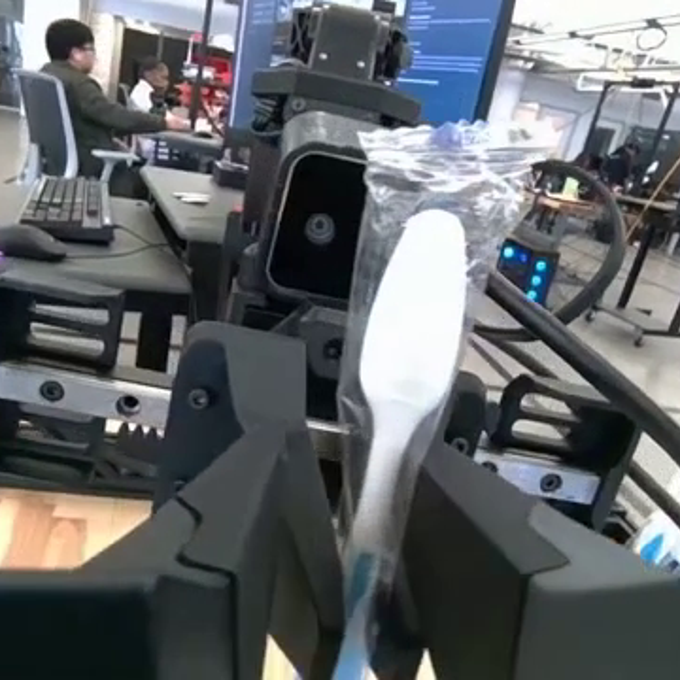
- What move do the gripper fingers need, in their own frame, to reach the toothbrush at column 418, row 310, in cm? No need to be exact. Answer in a sentence.
- Along the gripper's own axes, the toothbrush at column 418, row 310 is offset from the fingertips by 1 centimetre to the right, 3 centimetres up and 1 centimetre back.
